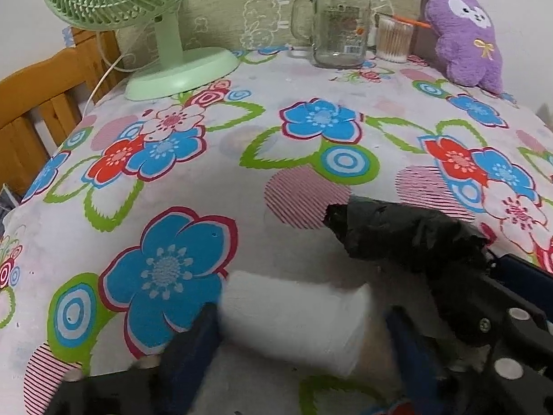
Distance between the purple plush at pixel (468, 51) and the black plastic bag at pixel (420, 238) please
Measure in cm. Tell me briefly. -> Around 39.4 cm, point to point.
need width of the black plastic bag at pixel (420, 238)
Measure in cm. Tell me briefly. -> 2.6 cm, roughly.
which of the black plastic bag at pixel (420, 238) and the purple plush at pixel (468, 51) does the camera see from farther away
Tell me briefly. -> The purple plush is more distant.
